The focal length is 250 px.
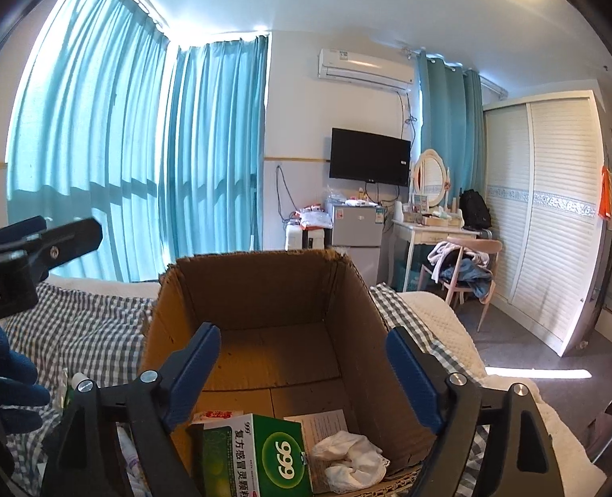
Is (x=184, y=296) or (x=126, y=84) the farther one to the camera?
(x=126, y=84)

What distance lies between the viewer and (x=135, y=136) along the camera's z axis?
4.625 ft

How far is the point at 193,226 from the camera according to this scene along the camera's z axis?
2.139m

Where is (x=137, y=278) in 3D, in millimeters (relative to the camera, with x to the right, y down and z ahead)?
(-1319, 221, 1607)

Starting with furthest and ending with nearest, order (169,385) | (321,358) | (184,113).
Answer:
(184,113), (321,358), (169,385)

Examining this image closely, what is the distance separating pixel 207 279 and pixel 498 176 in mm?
2775

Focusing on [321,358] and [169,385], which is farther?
[321,358]

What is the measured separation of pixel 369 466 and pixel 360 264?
5.852ft

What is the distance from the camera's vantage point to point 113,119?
104.9cm

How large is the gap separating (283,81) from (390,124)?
103.1 centimetres

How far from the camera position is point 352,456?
0.170 meters

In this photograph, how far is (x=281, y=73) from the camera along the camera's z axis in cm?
180.9

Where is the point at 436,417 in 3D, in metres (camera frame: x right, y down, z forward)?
(0.043, 0.054, 0.058)

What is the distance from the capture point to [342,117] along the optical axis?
1.941 m

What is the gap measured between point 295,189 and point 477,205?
1.820m

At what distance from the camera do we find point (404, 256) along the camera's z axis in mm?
1987

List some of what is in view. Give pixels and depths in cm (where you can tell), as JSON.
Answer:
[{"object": "printed leaflet", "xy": [325, 422], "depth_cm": 23.8}, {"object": "white lace cloth", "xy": [351, 458]}, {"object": "cardboard box", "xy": [261, 296], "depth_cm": 33.2}, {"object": "green medicine carton", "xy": [261, 460], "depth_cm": 14.6}]

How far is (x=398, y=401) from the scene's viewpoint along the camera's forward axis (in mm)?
199
